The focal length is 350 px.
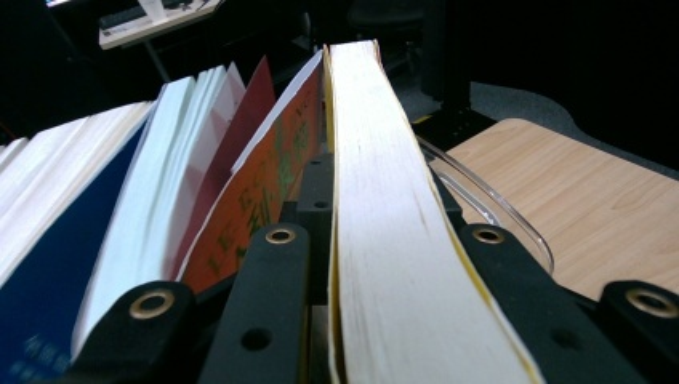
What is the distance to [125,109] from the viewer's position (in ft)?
0.590

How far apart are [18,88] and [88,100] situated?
0.942ft

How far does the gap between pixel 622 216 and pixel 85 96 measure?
1612 millimetres

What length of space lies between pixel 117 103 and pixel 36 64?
0.269m

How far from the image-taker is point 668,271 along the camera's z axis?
0.299 metres

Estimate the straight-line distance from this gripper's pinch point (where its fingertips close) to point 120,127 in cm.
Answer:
12.8

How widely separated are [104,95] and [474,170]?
1386mm

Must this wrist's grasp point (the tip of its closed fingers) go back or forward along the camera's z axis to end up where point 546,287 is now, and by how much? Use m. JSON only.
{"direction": "back", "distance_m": 0.048}

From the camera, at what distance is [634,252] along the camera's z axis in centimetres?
31.8

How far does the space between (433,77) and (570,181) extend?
116.8cm

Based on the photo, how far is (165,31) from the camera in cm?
115.9

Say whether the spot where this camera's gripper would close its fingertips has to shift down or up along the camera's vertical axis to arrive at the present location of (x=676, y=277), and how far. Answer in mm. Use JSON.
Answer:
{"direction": "down", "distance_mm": 77}

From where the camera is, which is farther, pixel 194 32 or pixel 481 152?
pixel 194 32

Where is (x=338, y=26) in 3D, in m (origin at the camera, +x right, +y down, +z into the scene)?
(-0.003, -0.900, 1.877)

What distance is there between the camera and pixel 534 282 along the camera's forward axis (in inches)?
2.39

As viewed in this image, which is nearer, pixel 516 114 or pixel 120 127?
pixel 120 127

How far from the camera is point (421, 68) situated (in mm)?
1468

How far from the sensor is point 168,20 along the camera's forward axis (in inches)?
45.18

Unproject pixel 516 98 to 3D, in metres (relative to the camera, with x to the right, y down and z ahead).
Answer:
(0.840, -0.446, 1.639)

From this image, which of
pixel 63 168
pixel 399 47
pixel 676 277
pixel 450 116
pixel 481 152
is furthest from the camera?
pixel 399 47

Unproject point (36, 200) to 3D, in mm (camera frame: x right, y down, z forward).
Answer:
(-117, 3, 133)

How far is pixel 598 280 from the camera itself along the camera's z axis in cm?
30.6

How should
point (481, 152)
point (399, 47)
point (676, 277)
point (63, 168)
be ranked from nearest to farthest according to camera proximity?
point (63, 168)
point (676, 277)
point (481, 152)
point (399, 47)

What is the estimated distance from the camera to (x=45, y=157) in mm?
158

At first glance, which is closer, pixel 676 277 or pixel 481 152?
pixel 676 277

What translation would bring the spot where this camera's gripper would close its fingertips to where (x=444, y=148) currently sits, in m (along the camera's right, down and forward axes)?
(0.439, -0.182, 1.359)

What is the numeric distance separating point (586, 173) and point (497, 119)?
127.0cm
